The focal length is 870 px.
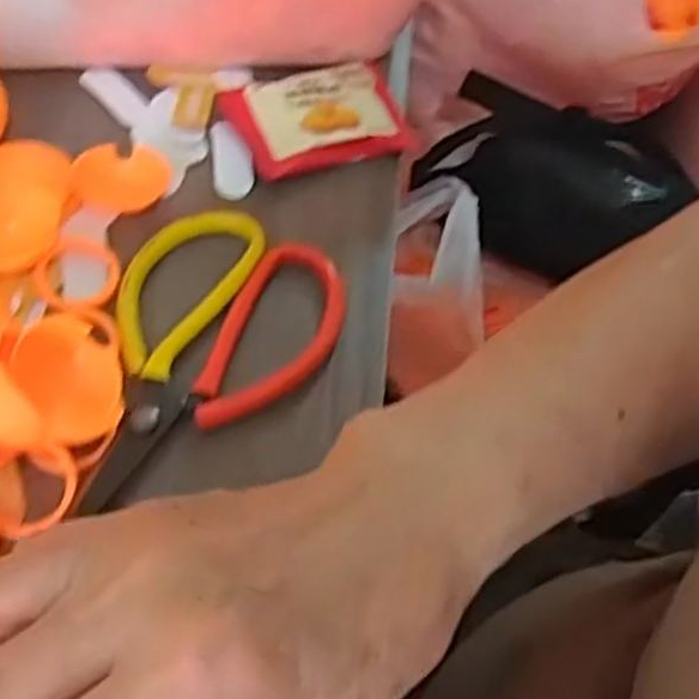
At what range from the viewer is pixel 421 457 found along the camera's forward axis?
8.91 inches

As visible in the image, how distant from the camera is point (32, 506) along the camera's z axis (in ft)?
1.00

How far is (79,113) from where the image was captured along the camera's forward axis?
0.42m

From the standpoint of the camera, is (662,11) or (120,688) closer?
(120,688)

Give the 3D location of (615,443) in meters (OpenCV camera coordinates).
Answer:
(0.074, 0.026, 0.255)

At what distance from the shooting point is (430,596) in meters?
0.20

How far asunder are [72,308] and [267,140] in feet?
0.41

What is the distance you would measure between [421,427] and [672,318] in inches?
3.55

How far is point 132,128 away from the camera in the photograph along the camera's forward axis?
1.357ft

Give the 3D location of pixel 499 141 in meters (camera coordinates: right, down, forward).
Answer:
(0.111, -0.155, 0.647)

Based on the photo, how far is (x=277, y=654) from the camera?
6.86 inches

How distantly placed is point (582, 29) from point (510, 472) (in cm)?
49.6

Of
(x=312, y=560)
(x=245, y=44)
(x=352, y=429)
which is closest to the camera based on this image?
(x=312, y=560)

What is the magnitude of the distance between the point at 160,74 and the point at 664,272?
26.9 centimetres

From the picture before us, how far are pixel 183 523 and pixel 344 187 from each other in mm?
255

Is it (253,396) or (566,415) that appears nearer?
(566,415)

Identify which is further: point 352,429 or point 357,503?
point 352,429

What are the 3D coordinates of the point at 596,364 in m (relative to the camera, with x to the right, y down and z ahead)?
(0.072, 0.004, 0.264)

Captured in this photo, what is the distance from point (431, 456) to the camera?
0.23 m

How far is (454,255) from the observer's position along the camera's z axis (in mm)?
561

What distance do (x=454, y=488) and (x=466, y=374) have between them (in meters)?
0.05

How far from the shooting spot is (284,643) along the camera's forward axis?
0.580ft

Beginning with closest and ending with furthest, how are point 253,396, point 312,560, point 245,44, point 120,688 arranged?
1. point 120,688
2. point 312,560
3. point 253,396
4. point 245,44
